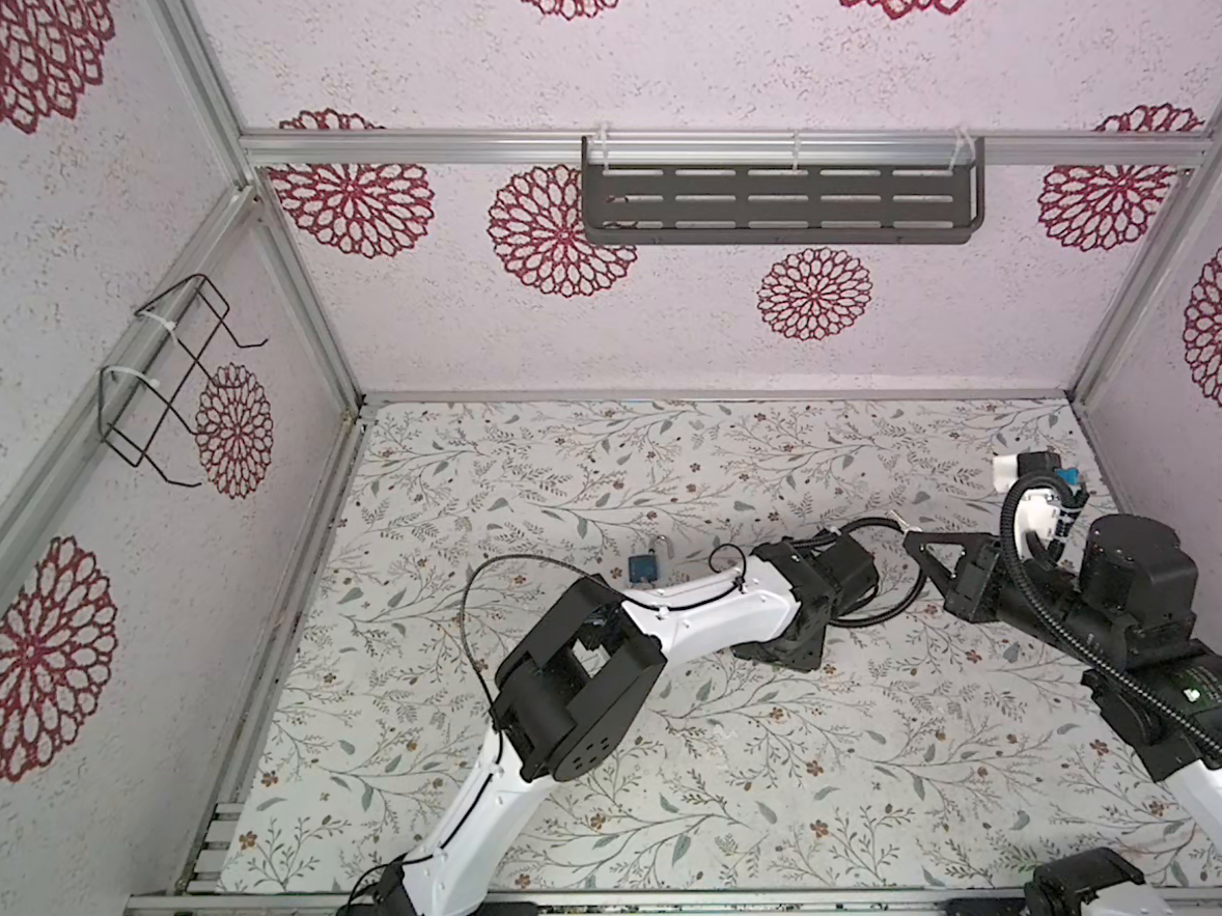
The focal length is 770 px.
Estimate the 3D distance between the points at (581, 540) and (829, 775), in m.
0.437
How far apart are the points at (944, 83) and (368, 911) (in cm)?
109.5
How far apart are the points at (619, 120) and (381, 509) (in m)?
0.615
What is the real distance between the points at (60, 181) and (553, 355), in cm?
63.8
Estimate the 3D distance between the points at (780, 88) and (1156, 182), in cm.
51.9
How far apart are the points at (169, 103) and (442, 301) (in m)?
0.388
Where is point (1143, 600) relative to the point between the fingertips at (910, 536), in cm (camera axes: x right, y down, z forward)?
9.9, 2.5, -19.4
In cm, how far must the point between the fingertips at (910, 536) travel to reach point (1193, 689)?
25.4
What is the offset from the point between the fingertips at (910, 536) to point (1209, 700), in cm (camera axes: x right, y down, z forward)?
13.1, 8.8, -21.1
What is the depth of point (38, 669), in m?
0.676
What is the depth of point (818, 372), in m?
1.264
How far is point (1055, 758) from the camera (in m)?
0.874
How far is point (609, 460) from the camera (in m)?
1.160
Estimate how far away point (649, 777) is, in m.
0.860
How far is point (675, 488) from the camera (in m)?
1.120
